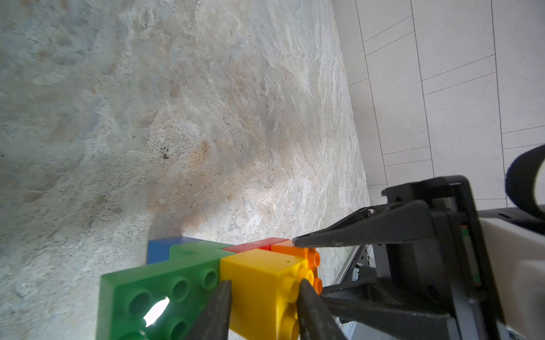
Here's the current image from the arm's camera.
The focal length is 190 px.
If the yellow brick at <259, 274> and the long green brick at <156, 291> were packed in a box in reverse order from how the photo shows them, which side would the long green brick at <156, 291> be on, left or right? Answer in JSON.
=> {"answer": "right"}
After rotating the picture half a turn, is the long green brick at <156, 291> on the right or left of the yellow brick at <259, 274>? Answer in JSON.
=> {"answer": "right"}
